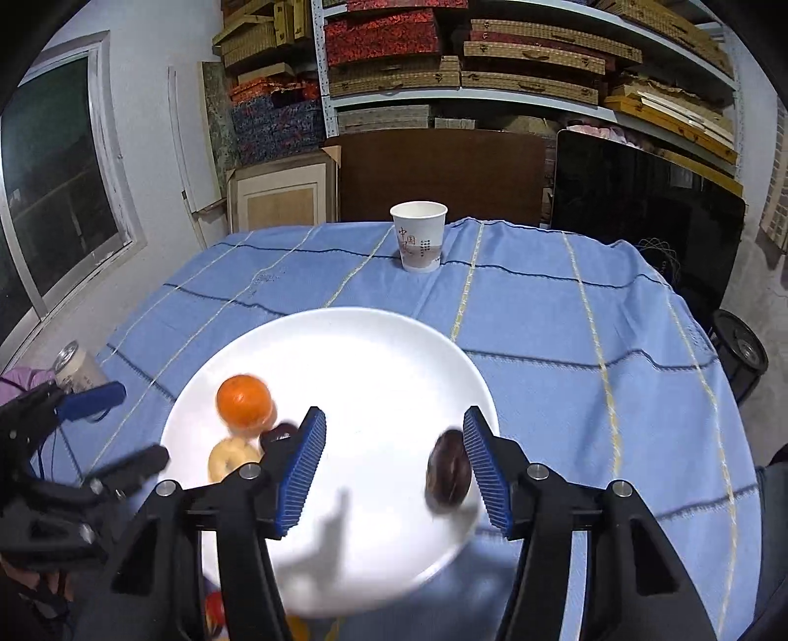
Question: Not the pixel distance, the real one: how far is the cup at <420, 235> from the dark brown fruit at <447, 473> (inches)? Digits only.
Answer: 11

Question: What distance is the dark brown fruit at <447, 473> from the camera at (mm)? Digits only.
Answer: 151

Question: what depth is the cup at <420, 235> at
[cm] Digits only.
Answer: 36

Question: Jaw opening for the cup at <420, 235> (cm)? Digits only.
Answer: 6

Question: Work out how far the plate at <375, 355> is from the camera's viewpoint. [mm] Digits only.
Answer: 271

